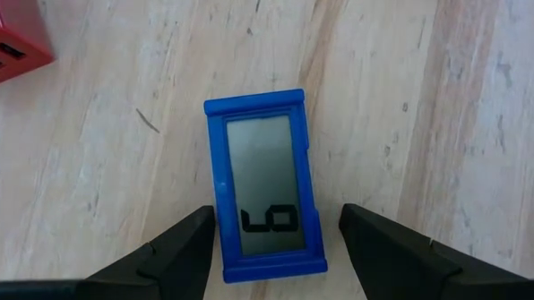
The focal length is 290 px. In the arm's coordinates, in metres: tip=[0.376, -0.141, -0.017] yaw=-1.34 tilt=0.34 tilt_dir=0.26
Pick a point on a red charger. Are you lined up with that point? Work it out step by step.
Red charger: pixel (6, 45)
Spot straight below the gripper: (277, 214)
Offset right in the image ≈ -0.090 m
Offset up in the image ≈ 0.059 m
Image right, in the arm's axes = (cos(yaw), sin(yaw)) = (cos(-1.34), sin(-1.34)) = (0.229, -0.973)
Image up, in the arm's axes = (-sin(yaw), cos(yaw)) = (0.973, 0.229)
Move = offset right × image right + offset up × image up = -0.090 × (0.229, -0.973) + 0.059 × (0.973, 0.229) = (0.037, 0.101) m
New position = tip + move = (0.376, -0.141) + (0.037, 0.101) = (0.413, -0.040) m
Distance to move = √(0.037² + 0.101²) = 0.108 m
Lined up (within 0.02 m)? 0.108 ≥ 0.02, so no
